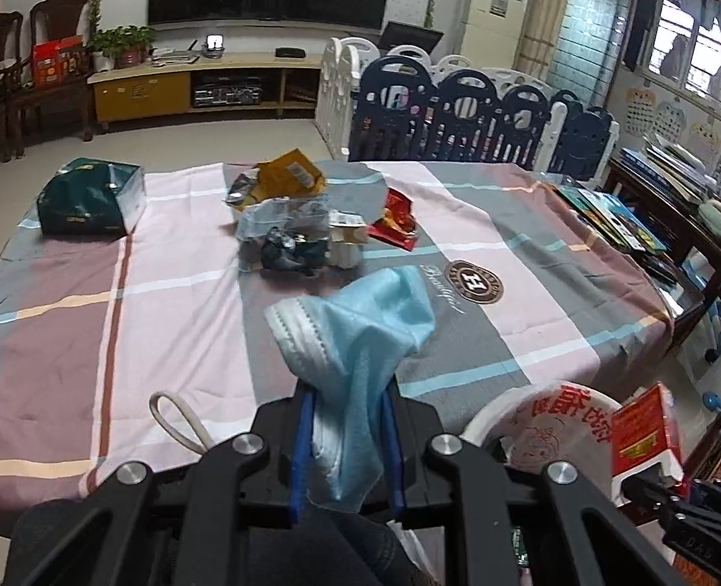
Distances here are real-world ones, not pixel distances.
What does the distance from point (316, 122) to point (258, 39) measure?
79.9 centimetres

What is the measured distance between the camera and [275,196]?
45.9cm

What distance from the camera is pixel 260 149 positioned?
1.873m

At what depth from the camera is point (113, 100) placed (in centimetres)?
171.2

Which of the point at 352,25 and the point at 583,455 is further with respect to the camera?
the point at 352,25

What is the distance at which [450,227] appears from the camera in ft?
1.922

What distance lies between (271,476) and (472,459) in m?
0.041

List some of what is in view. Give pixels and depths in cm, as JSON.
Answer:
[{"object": "blue face mask", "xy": [360, 326], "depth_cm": 10.6}, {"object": "checked tablecloth", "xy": [174, 314], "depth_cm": 36.6}, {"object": "desk", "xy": [174, 277], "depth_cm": 40.7}]

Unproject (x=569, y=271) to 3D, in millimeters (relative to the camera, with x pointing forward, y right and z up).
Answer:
(524, 322, 30)

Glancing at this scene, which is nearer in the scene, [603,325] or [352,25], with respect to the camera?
[603,325]

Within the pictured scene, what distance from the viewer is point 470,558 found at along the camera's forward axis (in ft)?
0.152

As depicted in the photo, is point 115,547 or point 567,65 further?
point 567,65

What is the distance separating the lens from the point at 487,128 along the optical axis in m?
1.765

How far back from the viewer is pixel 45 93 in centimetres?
142.8

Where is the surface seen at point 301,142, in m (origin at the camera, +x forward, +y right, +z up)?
(2.013, -0.326, 0.845)

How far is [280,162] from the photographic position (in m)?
0.438

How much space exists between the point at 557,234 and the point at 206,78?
85.64 inches

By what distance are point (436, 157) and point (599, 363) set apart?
63.30 inches
